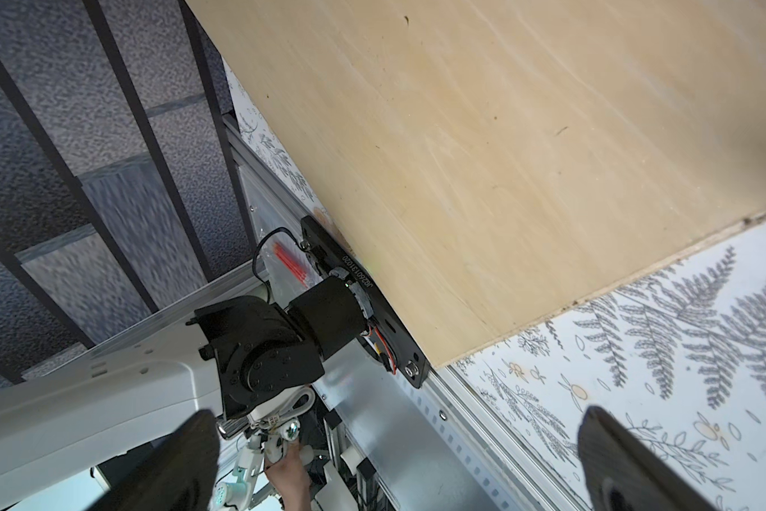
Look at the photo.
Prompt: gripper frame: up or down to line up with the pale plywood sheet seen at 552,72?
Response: up

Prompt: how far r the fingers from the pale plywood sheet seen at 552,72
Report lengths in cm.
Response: 12.3 cm

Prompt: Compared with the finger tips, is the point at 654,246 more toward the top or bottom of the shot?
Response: top

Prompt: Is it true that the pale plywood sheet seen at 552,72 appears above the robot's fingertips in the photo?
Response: yes

